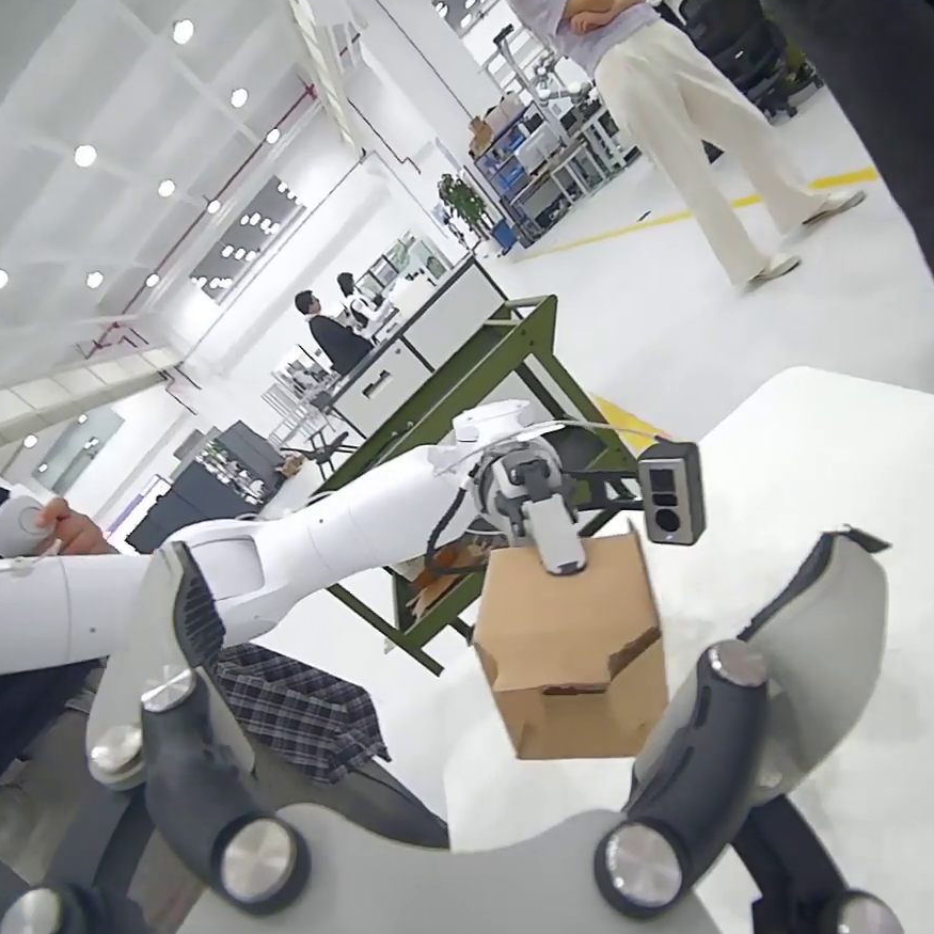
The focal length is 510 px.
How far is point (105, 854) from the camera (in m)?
0.065
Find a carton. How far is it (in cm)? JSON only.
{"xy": [578, 642], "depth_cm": 22.3}
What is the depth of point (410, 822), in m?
0.823
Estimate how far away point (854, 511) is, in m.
0.399
